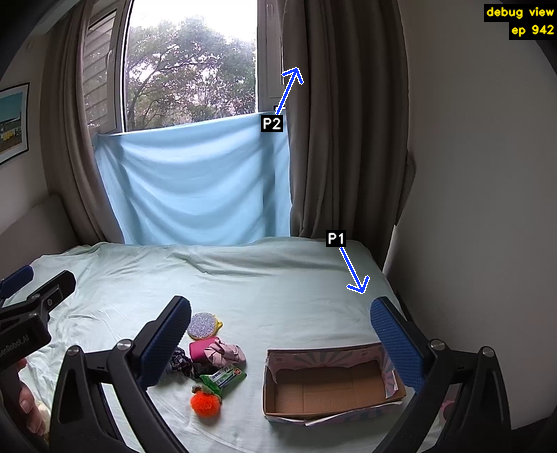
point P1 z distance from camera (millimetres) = 704
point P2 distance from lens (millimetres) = 641
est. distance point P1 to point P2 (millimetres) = 877
